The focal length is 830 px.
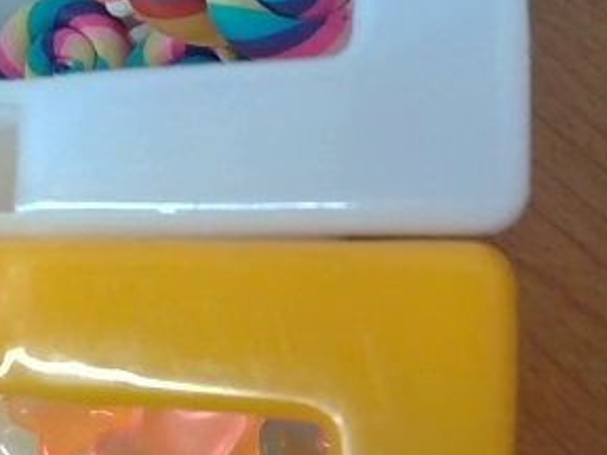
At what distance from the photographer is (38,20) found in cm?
14.0

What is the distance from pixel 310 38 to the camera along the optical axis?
0.391 feet

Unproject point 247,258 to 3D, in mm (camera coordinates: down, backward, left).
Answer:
(3, -73, 5)

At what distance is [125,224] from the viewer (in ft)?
0.262

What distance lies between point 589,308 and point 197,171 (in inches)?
2.62

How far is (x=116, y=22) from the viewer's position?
0.138m

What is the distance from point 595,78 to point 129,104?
0.236 feet

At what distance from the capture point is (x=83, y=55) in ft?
0.443

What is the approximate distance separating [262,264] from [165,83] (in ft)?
0.070

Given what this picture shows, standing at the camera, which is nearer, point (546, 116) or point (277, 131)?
point (277, 131)

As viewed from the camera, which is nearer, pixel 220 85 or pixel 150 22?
pixel 220 85

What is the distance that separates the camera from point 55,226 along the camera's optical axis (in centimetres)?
8.1

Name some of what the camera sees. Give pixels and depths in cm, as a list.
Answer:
- yellow bin [420, 401]: 6.6 cm

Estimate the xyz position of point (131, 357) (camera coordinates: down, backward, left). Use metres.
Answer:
(0.011, -0.074, 0.015)

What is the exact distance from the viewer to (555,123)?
12.2 cm

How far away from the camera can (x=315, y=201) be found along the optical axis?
0.248 feet

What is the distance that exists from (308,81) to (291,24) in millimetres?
45
